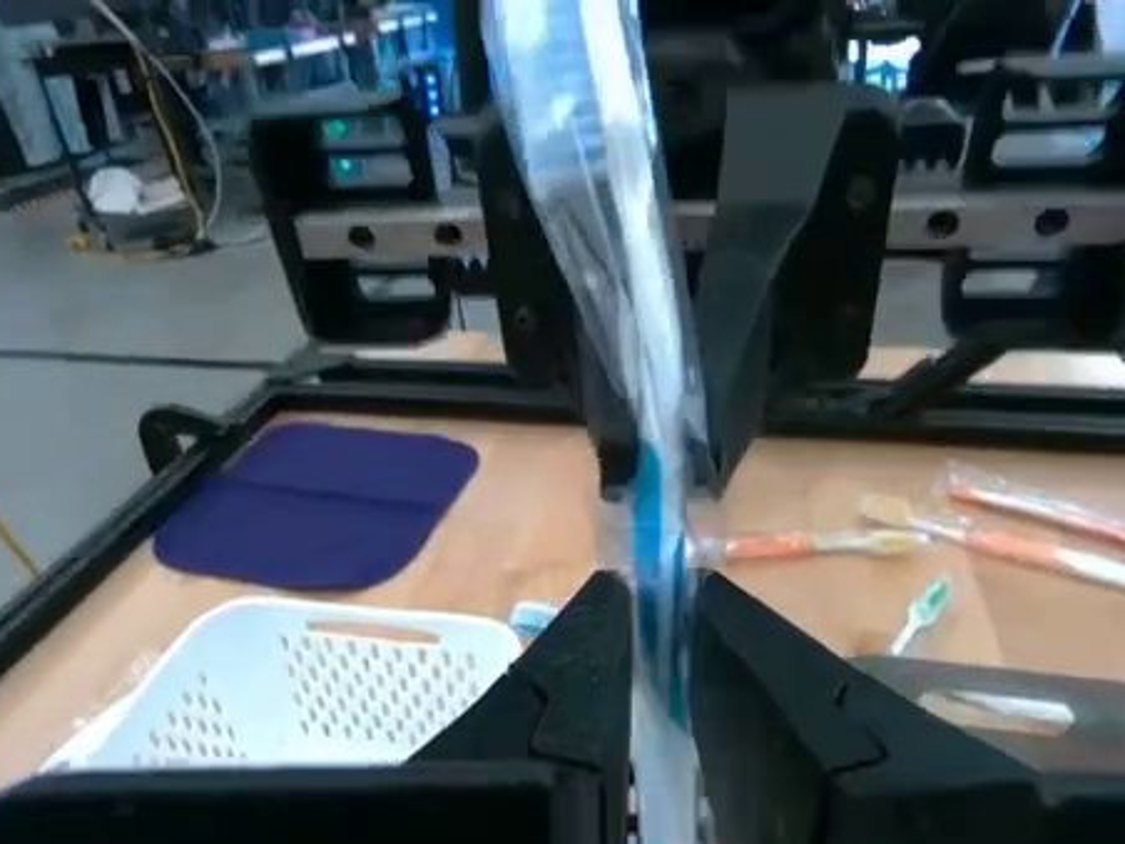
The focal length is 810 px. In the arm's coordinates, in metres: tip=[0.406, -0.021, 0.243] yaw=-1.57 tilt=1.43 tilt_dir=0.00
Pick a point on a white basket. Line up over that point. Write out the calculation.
White basket: at (272, 693)
Going straight down, the gripper lands at: (648, 596)
Gap right in the picture ≈ -0.154 m
Gap up in the picture ≈ 0.183 m, ignoring height (the point only appears below the landing spot because of the viewpoint)
Picture right, in the arm's axes = (cos(yaw), sin(yaw)) = (cos(-1.57), sin(-1.57)) = (0.001, -1.000)
Picture up, in the arm's axes = (-sin(yaw), cos(yaw)) = (1.000, 0.001)
Move = gap right × picture right + gap up × picture up = -0.154 × (0.001, -1.000) + 0.183 × (1.000, 0.001) = (0.183, 0.154) m
Target = tip + move = (0.406, -0.021) + (0.183, 0.154) = (0.589, 0.133) m
Length of the move = √(0.183² + 0.154²) = 0.239 m
Lined up before moving (within 0.02 m)? 0.239 ≥ 0.02, so no
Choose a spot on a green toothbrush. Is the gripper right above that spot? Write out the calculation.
Green toothbrush: at (929, 606)
Going straight down, the gripper lands at: (648, 596)
Gap right in the picture ≈ 0.180 m
Gap up in the picture ≈ 0.269 m
Picture right, in the arm's axes = (cos(yaw), sin(yaw)) = (cos(-1.57), sin(-1.57)) = (0.001, -1.000)
Picture up, in the arm's axes = (-sin(yaw), cos(yaw)) = (1.000, 0.001)
Move = gap right × picture right + gap up × picture up = 0.180 × (0.001, -1.000) + 0.269 × (1.000, 0.001) = (0.269, -0.180) m
Target = tip + move = (0.406, -0.021) + (0.269, -0.180) = (0.675, -0.201) m
Length of the move = √(0.269² + (-0.180)²) = 0.324 m
Lined up (within 0.02 m)? 0.324 ≥ 0.02, so no
